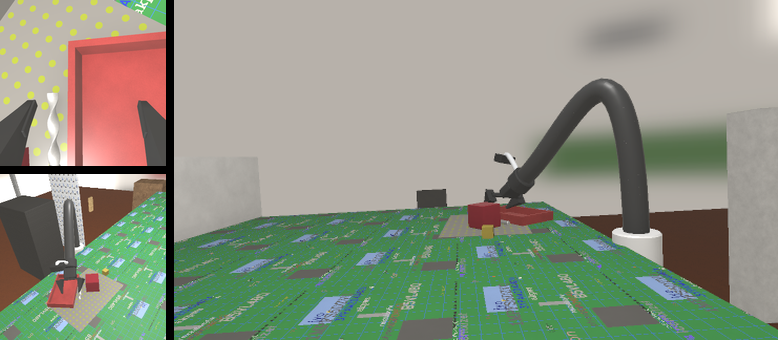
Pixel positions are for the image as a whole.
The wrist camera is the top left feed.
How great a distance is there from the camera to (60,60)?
174 mm

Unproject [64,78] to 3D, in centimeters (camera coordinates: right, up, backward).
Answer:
(-1.7, 0.4, -17.0)

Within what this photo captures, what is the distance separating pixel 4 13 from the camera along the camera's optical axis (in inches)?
7.96

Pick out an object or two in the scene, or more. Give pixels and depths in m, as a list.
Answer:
- tray (155, 78): 0.145 m

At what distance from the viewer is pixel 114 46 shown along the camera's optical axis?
0.144 meters

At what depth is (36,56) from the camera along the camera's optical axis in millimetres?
182

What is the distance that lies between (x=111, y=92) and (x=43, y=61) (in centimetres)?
7.6

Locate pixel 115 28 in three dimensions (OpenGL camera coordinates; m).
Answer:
(0.031, 0.052, -0.164)

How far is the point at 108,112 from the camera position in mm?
151

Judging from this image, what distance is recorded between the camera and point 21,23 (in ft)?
0.634

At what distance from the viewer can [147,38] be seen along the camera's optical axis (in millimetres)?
131

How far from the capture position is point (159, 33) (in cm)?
12.9
